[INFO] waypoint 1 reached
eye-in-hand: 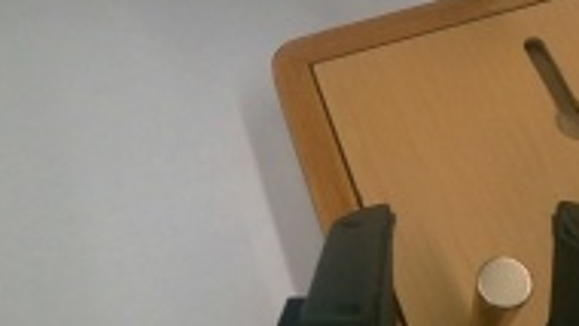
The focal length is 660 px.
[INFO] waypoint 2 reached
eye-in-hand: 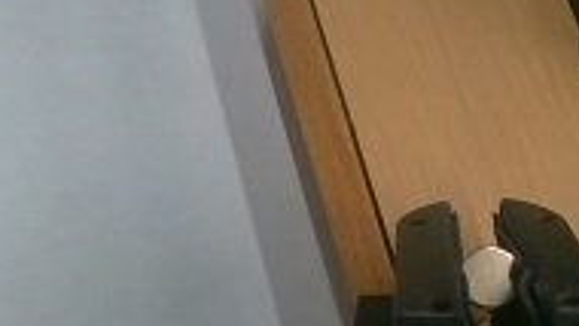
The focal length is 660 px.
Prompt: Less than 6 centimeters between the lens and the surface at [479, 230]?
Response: Nope

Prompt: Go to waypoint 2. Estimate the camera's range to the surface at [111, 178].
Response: 12.7 centimeters

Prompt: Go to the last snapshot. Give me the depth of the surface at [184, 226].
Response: 12.8 centimeters

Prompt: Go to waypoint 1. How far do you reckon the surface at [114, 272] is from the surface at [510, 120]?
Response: 10.0 centimeters

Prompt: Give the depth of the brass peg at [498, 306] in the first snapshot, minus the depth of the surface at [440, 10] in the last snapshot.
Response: -4.1 centimeters

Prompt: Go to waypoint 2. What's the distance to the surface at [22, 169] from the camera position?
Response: 12.2 centimeters

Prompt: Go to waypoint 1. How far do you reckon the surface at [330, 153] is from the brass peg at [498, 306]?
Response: 8.0 centimeters

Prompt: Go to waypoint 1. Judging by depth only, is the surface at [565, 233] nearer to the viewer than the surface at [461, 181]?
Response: Yep

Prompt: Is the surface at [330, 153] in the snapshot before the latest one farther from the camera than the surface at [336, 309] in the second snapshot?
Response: Yep

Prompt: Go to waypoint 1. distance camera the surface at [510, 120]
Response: 15.6 centimeters

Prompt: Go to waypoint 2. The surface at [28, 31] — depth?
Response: 13.3 centimeters

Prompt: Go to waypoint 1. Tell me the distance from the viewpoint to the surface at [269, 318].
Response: 15.2 centimeters

